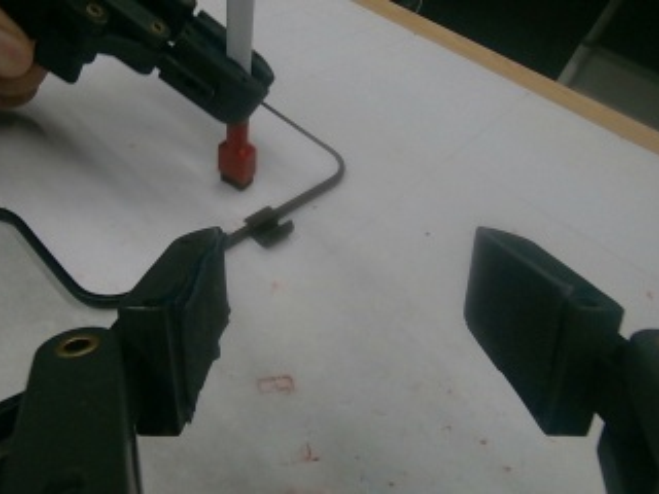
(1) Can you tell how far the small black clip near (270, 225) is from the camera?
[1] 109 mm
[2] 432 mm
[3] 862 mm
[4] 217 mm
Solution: [4]
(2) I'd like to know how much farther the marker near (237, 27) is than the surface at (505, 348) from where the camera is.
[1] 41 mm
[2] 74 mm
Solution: [2]
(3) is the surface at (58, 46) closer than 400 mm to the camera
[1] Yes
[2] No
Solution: [1]
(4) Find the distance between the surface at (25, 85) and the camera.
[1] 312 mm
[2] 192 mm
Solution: [2]
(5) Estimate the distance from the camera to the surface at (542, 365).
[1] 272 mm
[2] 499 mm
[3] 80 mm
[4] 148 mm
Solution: [3]
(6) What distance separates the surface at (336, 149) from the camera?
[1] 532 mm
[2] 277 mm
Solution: [2]
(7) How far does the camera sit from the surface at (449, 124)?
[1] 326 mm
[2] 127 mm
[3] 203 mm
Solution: [1]
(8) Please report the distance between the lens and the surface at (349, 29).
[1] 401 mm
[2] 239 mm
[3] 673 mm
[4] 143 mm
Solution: [1]
